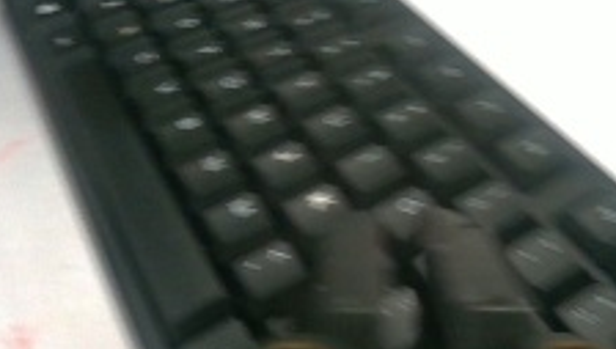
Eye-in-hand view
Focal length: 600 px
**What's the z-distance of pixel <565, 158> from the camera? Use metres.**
It's 0.16 metres away.

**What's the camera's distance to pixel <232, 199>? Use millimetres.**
Approximately 162 millimetres.

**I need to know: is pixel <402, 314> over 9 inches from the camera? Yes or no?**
no

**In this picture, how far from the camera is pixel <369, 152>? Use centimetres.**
That's 17 centimetres.

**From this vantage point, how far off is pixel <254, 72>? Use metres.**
Depth: 0.20 metres.

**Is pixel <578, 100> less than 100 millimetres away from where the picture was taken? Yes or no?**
no

